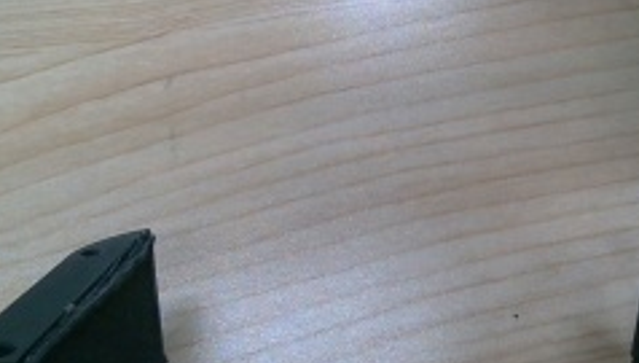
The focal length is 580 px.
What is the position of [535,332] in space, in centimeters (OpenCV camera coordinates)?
(3.8, 2.6, 9.9)

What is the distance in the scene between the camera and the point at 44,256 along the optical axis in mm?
110

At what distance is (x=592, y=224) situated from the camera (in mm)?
110

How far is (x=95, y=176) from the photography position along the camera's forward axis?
4.71 inches

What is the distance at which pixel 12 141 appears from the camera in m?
0.125

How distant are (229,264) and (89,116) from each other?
48 millimetres

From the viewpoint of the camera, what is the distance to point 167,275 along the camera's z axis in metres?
0.107

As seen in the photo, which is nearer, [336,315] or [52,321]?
[52,321]

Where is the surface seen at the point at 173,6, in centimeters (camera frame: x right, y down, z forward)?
(-3.5, -4.1, 14.5)

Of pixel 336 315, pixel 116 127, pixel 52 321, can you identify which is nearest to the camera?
pixel 52 321

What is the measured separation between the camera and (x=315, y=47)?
0.137 metres

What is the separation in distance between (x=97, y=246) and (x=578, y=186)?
89 mm

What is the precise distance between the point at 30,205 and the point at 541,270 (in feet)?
0.324

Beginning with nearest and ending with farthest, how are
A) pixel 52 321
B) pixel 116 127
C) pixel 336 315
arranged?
pixel 52 321
pixel 336 315
pixel 116 127

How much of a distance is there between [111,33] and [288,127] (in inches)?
1.99

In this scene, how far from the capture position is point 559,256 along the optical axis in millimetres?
106

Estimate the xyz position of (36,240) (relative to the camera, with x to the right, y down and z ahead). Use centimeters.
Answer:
(-5.4, 1.1, 11.2)

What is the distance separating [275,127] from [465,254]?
47 millimetres

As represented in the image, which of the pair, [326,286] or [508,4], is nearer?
[326,286]

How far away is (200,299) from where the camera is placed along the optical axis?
0.105m

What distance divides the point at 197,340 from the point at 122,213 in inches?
1.20

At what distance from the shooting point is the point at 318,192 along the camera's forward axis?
0.380 ft

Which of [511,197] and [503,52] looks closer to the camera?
[511,197]
